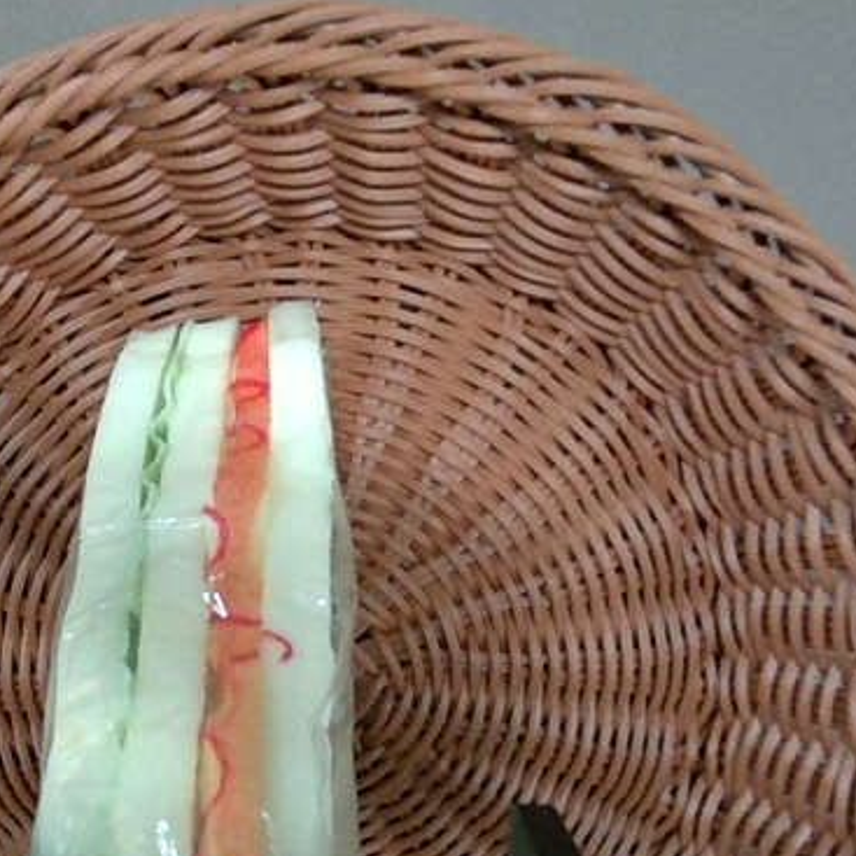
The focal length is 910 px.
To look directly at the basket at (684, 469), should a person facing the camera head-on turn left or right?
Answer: Left.
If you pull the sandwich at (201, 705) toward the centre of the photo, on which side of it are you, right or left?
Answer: Right.
